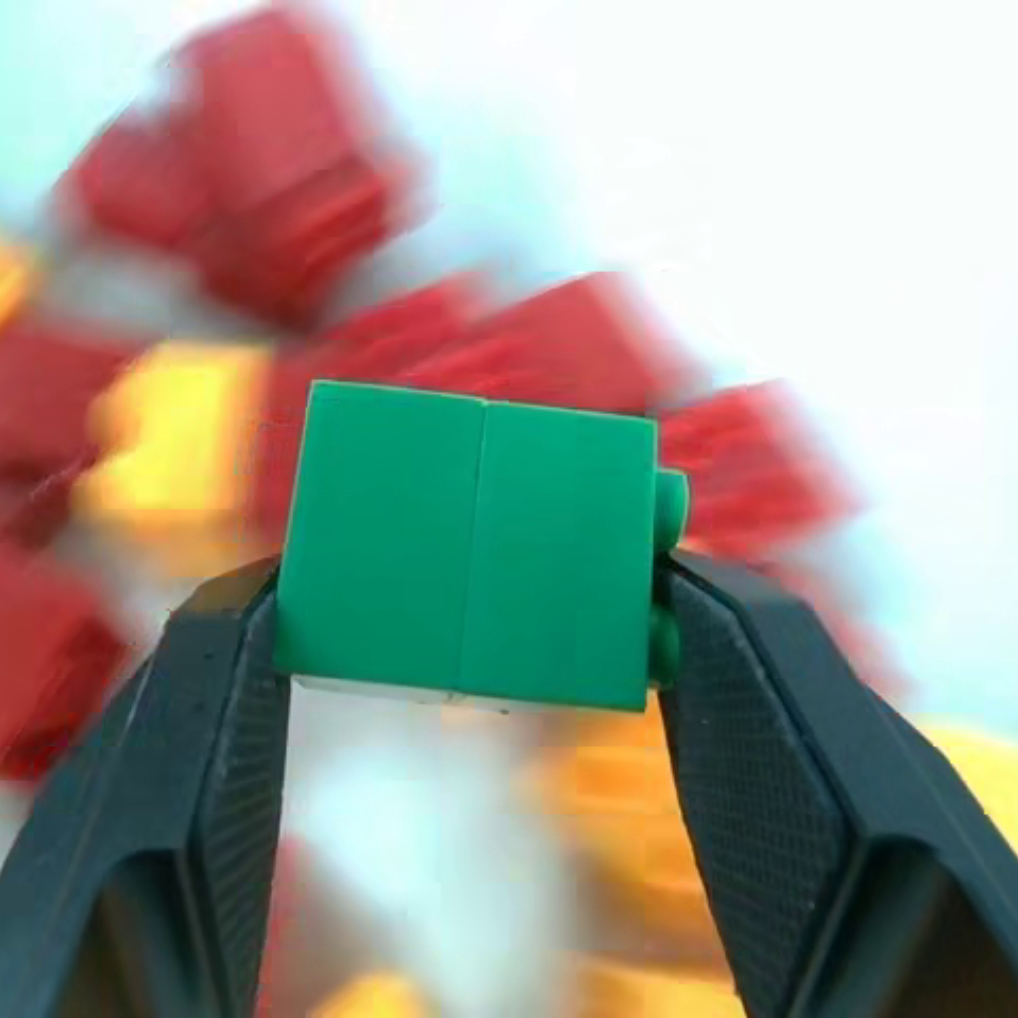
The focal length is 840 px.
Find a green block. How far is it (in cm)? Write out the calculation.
Position in the image: (484, 543)
Edge pixels: (286, 525), (652, 568)
Apparent size = √((652 - 286)² + (568 - 525)²) = 369 px
Physical size ≈ 3.8 cm
Distance = focal length × physical size / apparent size = 840 × 3.8 / 369 = 8.7 cm
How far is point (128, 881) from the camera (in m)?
0.058
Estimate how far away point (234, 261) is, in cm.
15.5
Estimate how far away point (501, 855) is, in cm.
13.3
